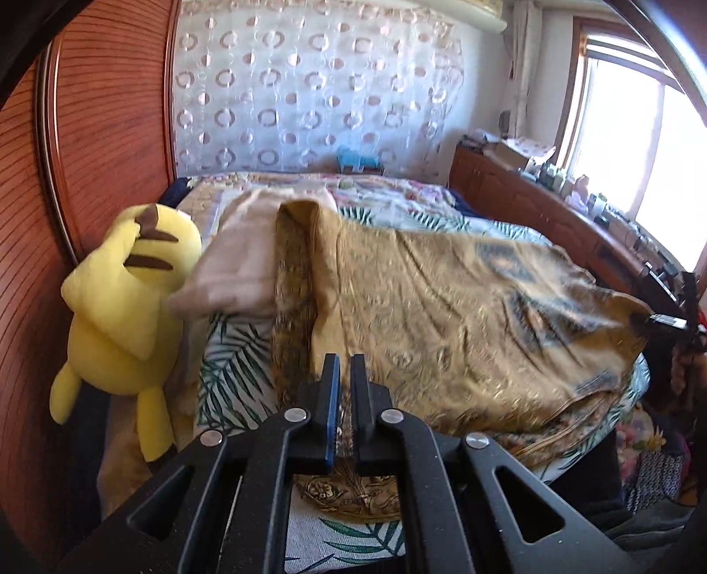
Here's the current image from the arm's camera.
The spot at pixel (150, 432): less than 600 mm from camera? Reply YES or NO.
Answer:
YES
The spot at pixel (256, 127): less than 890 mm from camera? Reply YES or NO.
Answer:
NO
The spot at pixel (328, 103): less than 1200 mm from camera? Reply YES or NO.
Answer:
NO
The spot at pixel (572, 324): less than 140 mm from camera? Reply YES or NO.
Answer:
NO
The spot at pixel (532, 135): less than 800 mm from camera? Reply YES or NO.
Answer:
NO
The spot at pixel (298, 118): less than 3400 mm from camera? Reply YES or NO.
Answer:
YES
